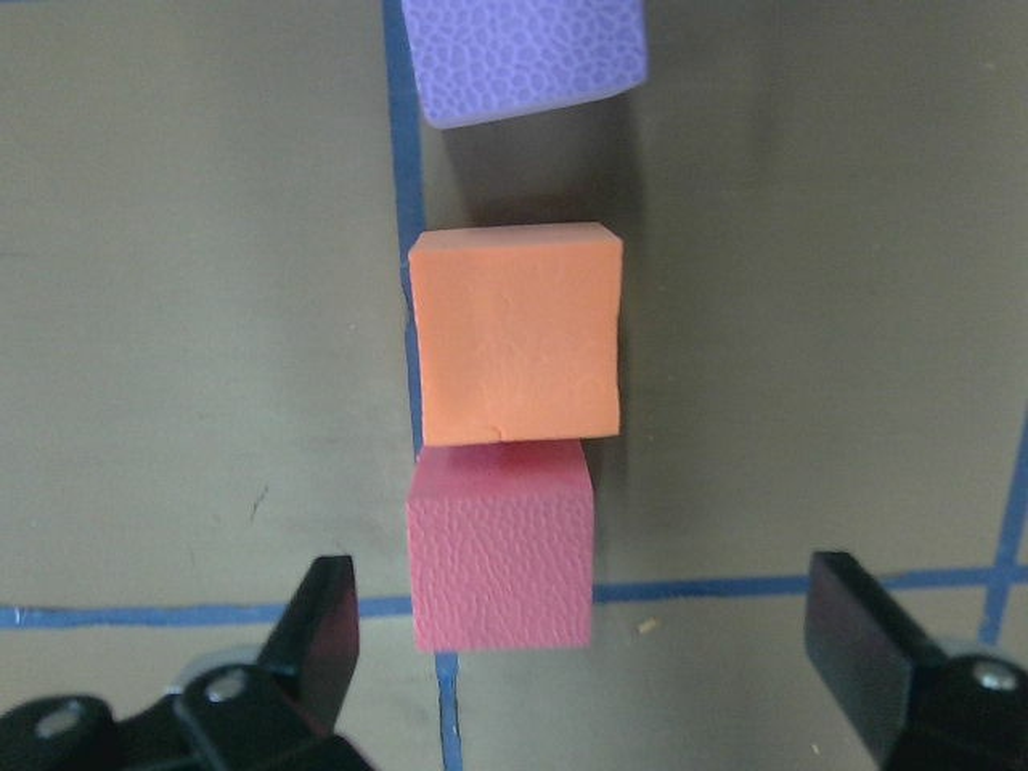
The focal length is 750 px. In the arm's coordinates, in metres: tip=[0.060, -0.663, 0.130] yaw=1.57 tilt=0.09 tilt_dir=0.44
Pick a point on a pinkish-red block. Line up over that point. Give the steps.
Pinkish-red block: pixel (498, 513)
Spot straight below the gripper: (559, 436)
Error right in the picture ≈ -0.019 m
Error up in the picture ≈ -0.027 m
Picture right, in the arm's axes = (cos(yaw), sin(yaw)) = (cos(1.57), sin(1.57)) = (0.001, 1.000)
Picture up, in the arm's axes = (-sin(yaw), cos(yaw)) = (-1.000, 0.001)
Move = error right × picture right + error up × picture up = -0.019 × (0.001, 1.000) + (-0.027) × (-1.000, 0.001) = (0.027, -0.019) m
New position = tip + move = (0.060, -0.663) + (0.027, -0.019) = (0.087, -0.682) m
Length of the move = √(0.027² + (-0.019)²) = 0.033 m
Lined up to begin with (within 0.02 m)? 0.033 ≥ 0.02, so no
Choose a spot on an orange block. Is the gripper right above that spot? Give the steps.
Orange block: pixel (516, 304)
Spot straight below the gripper: (559, 436)
Error right in the picture ≈ -0.012 m
Error up in the picture ≈ 0.042 m
Picture right, in the arm's axes = (cos(yaw), sin(yaw)) = (cos(1.57), sin(1.57)) = (0.001, 1.000)
Picture up, in the arm's axes = (-sin(yaw), cos(yaw)) = (-1.000, 0.001)
Move = error right × picture right + error up × picture up = -0.012 × (0.001, 1.000) + 0.042 × (-1.000, 0.001) = (-0.042, -0.012) m
New position = tip + move = (0.060, -0.663) + (-0.042, -0.012) = (0.018, -0.675) m
Length of the move = √((-0.042)² + (-0.012)²) = 0.044 m
Lined up (within 0.02 m)? 0.044 ≥ 0.02, so no
